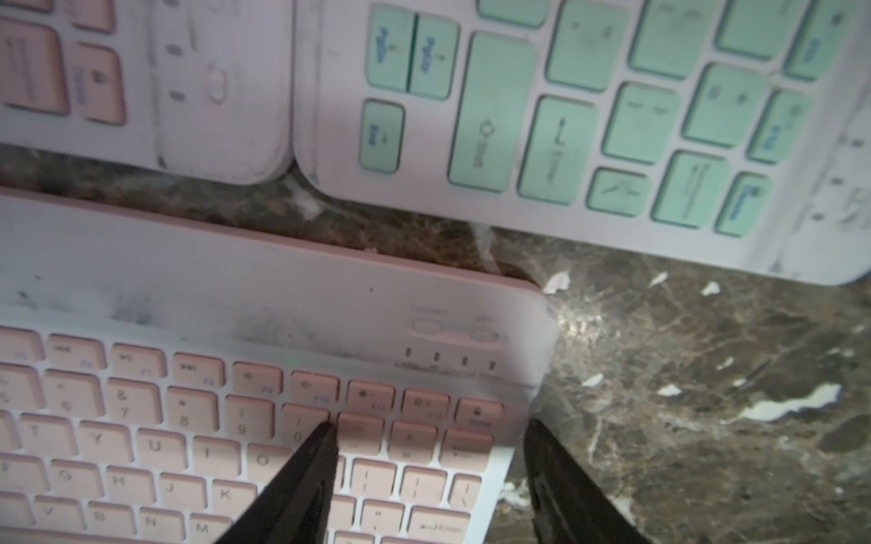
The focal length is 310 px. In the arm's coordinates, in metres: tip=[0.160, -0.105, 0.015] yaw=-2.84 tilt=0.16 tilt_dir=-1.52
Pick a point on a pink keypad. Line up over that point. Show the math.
Pink keypad: at (188, 424)
Spot straight below the gripper: (429, 434)
Gap right in the image ≈ -0.074 m
Gap up in the image ≈ 0.004 m
Image right, in the arm's axes = (cos(yaw), sin(yaw)) = (cos(-2.84), sin(-2.84)) = (-0.955, -0.297)
Image up, in the arm's axes = (-sin(yaw), cos(yaw)) = (0.297, -0.955)
Move = gap right × image right + gap up × image up = -0.074 × (-0.955, -0.297) + 0.004 × (0.297, -0.955) = (0.072, 0.018) m
Target = tip + move = (0.160, -0.105) + (0.072, 0.018) = (0.232, -0.087) m
Distance to move = √(0.072² + 0.018²) = 0.074 m
Already lined up (within 0.02 m)? 0.074 ≥ 0.02, so no
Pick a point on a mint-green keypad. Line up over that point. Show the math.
Mint-green keypad: at (589, 118)
Spot straight below the gripper: (429, 434)
Gap right in the image ≈ 0.037 m
Gap up in the image ≈ 0.085 m
Image right, in the arm's axes = (cos(yaw), sin(yaw)) = (cos(-2.84), sin(-2.84)) = (-0.955, -0.297)
Image up, in the arm's axes = (-sin(yaw), cos(yaw)) = (0.297, -0.955)
Move = gap right × image right + gap up × image up = 0.037 × (-0.955, -0.297) + 0.085 × (0.297, -0.955) = (-0.010, -0.092) m
Target = tip + move = (0.160, -0.105) + (-0.010, -0.092) = (0.150, -0.197) m
Distance to move = √((-0.010)² + (-0.092)²) = 0.093 m
Already lined up (within 0.02 m)? 0.093 ≥ 0.02, so no
